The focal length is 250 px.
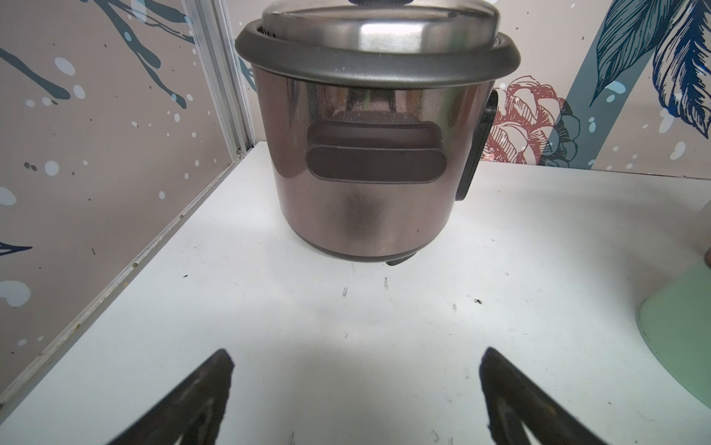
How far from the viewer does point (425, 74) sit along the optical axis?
12.3 cm

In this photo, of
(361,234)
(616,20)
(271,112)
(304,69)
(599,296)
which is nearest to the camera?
(304,69)

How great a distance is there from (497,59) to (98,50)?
36.8 centimetres

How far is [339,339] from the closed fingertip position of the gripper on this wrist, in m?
0.113

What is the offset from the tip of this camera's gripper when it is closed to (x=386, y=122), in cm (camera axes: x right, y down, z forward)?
(1.8, -10.0, 4.5)

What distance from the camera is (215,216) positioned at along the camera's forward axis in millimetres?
304

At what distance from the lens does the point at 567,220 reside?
31.0 centimetres

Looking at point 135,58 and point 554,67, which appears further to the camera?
point 554,67

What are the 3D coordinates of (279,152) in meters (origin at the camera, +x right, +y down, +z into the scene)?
(-0.054, -0.045, 0.183)

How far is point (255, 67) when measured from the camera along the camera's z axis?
15.4 centimetres

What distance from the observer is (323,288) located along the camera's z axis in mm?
233

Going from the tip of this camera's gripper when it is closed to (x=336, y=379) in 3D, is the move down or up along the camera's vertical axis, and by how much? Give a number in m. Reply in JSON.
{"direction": "down", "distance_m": 0.058}

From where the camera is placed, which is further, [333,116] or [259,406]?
[259,406]

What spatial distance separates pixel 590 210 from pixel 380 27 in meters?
0.363

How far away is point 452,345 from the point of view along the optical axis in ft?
0.650

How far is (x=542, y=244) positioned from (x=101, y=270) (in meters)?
0.491

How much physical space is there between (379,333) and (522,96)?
0.412m

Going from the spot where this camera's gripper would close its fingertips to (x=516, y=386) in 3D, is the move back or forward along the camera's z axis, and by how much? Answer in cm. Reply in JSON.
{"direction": "back", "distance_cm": 2.1}

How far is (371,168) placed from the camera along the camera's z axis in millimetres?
133

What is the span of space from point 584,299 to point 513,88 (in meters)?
0.308

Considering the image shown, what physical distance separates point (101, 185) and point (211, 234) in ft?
0.406

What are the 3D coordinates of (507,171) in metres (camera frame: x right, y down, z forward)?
(0.243, -0.067, 0.392)

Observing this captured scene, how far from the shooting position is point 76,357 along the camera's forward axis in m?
0.187

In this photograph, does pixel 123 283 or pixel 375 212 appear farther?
pixel 123 283

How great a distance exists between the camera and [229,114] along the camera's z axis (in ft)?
1.454

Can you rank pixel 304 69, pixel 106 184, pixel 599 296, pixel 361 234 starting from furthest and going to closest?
pixel 106 184, pixel 599 296, pixel 361 234, pixel 304 69

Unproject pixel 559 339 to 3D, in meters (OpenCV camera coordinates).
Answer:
(0.168, 0.093, 0.203)
